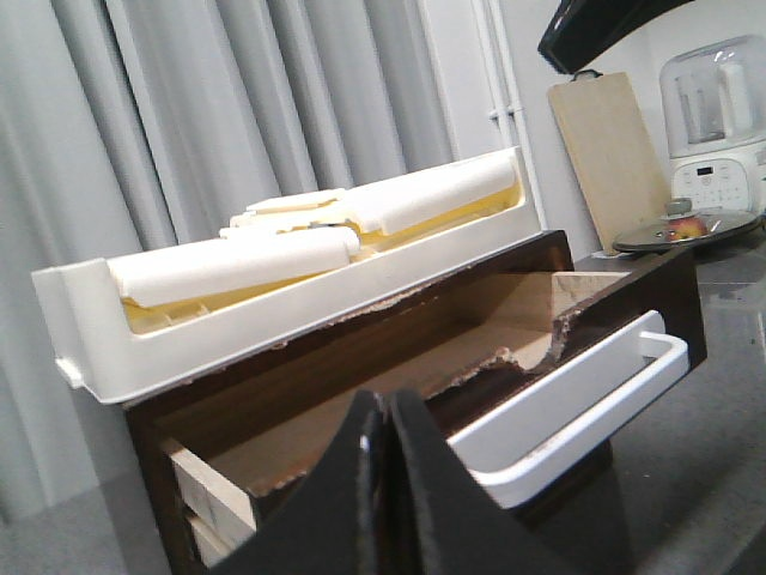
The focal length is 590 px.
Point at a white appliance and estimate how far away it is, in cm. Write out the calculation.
Location: (713, 84)
Endpoints: (713, 44), (713, 206)
Apparent span = 206 - 44 = 162 px
True span ~ 34.0 cm
Distance from the camera = focal length * true span / apparent span = 590 * 34.0 / 162 = 123.8 cm
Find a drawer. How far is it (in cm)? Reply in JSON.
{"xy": [552, 347], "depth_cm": 30.4}
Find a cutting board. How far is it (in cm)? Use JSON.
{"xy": [624, 185], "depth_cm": 134.4}
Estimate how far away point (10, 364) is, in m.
0.697
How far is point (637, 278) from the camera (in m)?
0.347
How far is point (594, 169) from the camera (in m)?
1.299
